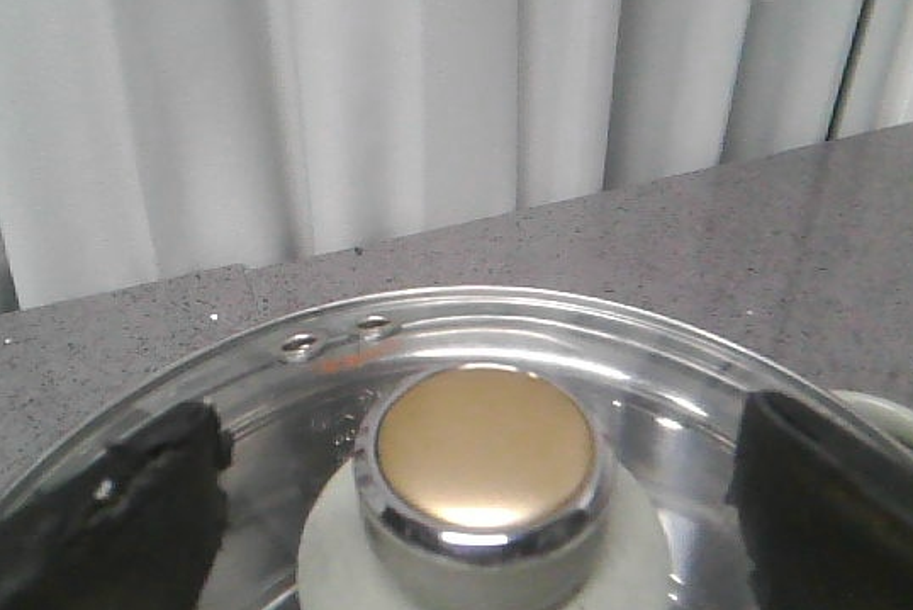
Would the lid seen at (x=292, y=384) remain out ahead of the end effector after it moves 200 millimetres forward? Answer in JSON.
Answer: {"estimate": false}
Before grasping the lid seen at (x=292, y=384), does the gripper need to go left? Answer in JSON.
Answer: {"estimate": true}
